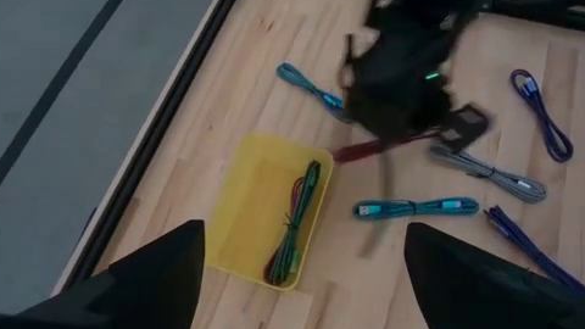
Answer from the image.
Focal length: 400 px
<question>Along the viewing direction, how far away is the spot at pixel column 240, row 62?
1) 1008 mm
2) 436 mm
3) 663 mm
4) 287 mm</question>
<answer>3) 663 mm</answer>
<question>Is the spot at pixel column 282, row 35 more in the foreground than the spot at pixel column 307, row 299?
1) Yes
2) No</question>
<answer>2) No</answer>
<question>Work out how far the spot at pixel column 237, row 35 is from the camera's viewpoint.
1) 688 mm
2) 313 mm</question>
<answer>1) 688 mm</answer>
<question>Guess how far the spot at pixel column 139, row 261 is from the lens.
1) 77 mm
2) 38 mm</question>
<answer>1) 77 mm</answer>
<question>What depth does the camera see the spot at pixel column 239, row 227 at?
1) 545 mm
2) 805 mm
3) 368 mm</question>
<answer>1) 545 mm</answer>
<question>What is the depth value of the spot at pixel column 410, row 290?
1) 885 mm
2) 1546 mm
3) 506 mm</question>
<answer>3) 506 mm</answer>
